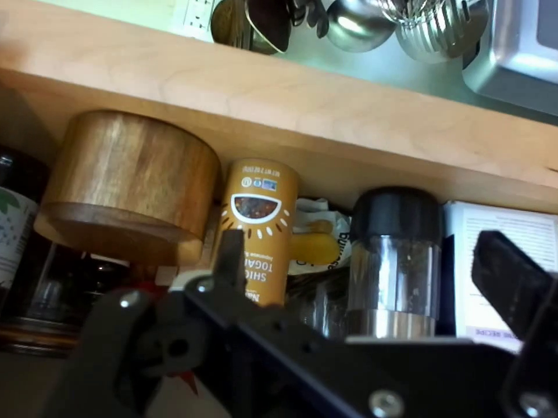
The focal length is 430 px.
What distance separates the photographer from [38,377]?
0.405 metres

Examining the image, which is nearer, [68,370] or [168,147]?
[68,370]

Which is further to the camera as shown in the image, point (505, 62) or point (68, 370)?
point (505, 62)

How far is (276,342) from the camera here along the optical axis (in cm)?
8.6

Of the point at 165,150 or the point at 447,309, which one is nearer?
the point at 165,150

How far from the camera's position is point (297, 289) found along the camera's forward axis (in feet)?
1.305

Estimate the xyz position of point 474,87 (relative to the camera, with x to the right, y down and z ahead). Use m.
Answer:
(0.245, -0.152, 0.533)

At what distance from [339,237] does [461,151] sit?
12.7cm

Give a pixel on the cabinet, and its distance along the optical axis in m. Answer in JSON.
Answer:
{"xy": [308, 95], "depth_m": 0.227}

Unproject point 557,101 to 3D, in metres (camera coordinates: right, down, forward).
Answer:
(0.344, -0.133, 0.525)

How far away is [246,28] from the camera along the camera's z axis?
1.641 ft

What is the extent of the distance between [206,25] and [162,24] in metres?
0.060

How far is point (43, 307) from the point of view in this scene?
348mm

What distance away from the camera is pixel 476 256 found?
0.523 feet

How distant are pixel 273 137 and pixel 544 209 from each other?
0.606 feet

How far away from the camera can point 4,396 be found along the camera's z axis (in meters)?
0.399

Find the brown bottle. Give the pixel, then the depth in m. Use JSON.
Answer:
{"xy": [258, 244], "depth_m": 0.251}

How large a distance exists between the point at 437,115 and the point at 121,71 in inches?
6.66

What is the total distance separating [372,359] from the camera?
0.088 meters
